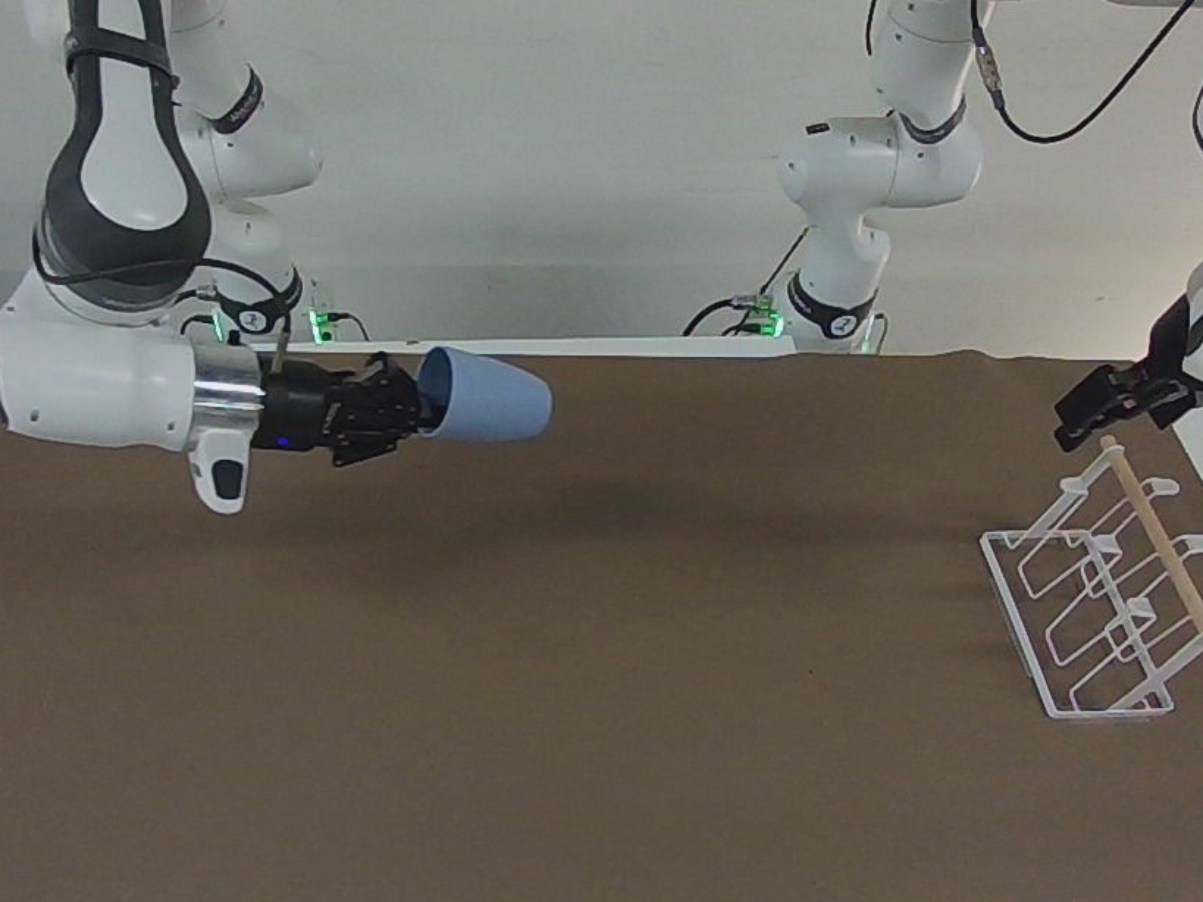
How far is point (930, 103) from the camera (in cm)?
103.0
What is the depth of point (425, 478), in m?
1.111
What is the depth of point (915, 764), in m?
0.905
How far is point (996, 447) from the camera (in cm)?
115.2
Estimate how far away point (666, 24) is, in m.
1.496
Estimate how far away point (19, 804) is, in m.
0.872
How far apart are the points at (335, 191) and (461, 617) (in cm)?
109.2
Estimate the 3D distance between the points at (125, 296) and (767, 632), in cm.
71.3
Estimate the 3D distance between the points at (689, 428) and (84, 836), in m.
0.819
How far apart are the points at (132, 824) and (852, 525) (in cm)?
84.1
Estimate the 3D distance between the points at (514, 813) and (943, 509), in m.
0.633
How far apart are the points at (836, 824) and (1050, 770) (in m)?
0.233
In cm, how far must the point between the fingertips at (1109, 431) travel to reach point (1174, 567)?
17.7
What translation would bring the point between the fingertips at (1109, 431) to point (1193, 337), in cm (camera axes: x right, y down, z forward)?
-5.9, -4.2, -17.9
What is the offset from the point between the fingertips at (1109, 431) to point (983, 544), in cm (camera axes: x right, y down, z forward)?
3.3, 10.1, 28.5
